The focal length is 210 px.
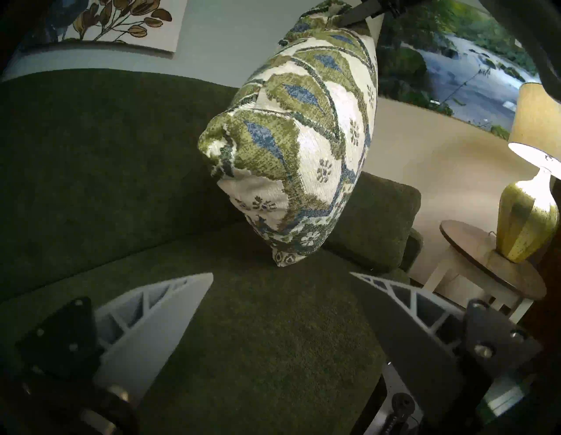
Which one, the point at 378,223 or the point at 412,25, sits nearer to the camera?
the point at 378,223

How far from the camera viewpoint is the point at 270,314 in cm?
40.4

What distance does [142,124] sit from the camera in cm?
44.3

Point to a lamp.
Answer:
(528,225)

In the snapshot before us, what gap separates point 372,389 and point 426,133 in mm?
1479

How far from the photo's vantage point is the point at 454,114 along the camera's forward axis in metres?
1.114

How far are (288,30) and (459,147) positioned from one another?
1241 mm

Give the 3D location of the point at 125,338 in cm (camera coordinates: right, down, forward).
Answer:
(-4.7, 3.7, 5.6)

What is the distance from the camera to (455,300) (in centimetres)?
136.1

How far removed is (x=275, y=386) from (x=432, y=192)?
1.515 meters

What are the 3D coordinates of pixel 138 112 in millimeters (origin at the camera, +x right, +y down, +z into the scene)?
(-323, -241, 434)

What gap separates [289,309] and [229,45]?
1.110 metres

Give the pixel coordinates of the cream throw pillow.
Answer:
(306, 130)

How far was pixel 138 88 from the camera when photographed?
43.3cm

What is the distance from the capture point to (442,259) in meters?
0.813

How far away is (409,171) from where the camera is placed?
138.8cm

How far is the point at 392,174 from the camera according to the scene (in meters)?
1.463

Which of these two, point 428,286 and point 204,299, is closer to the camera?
point 204,299

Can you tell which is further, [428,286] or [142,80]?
[428,286]
